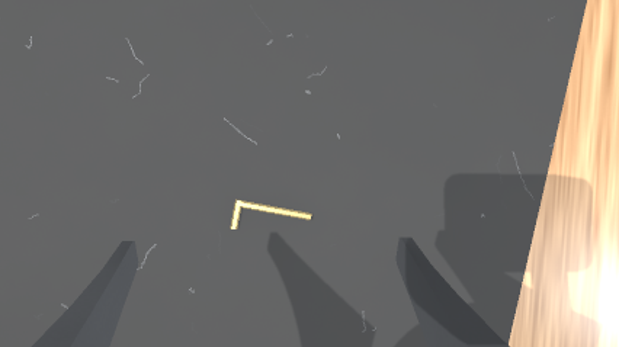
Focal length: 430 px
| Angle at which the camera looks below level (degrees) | 83 |
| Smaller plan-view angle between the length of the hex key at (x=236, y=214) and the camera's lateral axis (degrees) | 11 |
